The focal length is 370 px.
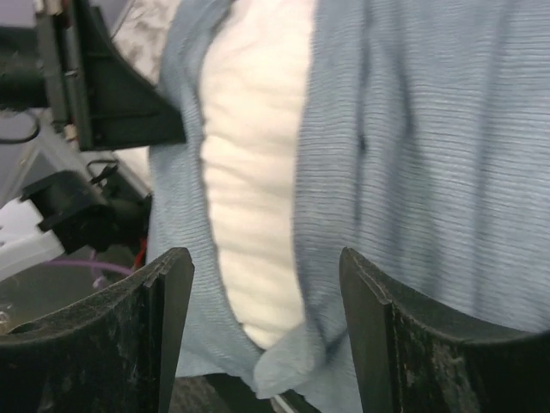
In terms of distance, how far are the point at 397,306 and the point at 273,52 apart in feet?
0.631

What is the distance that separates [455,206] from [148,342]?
0.139m

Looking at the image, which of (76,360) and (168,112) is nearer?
(76,360)

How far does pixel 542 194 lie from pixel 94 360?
17.0cm

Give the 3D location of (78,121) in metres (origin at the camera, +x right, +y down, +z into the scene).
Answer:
(-0.130, -0.056, 0.247)

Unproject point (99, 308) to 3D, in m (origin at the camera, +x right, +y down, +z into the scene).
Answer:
(-0.041, 0.024, 0.087)

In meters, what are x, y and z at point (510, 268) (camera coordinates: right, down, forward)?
(0.101, 0.027, 0.157)

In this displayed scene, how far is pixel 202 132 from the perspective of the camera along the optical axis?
0.265 m

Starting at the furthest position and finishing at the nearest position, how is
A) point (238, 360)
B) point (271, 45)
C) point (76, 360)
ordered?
point (238, 360) > point (271, 45) > point (76, 360)

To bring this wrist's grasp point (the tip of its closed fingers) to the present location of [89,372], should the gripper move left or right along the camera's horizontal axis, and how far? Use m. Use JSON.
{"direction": "left", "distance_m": 0.031}

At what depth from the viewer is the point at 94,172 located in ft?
1.871

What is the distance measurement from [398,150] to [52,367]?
170 mm

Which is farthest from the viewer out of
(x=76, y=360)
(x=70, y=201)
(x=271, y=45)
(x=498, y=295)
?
(x=70, y=201)

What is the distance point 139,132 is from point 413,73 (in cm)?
18.8

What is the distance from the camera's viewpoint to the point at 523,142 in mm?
158

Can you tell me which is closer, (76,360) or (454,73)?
(76,360)

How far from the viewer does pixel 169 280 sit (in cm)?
11.9

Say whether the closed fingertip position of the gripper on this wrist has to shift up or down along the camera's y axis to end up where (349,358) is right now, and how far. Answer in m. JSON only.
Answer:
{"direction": "down", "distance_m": 0.064}

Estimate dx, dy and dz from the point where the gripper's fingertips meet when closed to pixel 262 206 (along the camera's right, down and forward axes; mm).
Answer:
(-4, -20, 89)

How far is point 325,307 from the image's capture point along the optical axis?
203mm

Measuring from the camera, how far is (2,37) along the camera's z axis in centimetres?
24.4

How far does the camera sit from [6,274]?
387 mm

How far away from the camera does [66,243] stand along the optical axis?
413 millimetres

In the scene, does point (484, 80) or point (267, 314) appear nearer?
point (484, 80)

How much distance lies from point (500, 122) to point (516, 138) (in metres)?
0.010

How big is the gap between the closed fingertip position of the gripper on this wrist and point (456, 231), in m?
0.089

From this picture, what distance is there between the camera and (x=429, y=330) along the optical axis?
6.7 centimetres
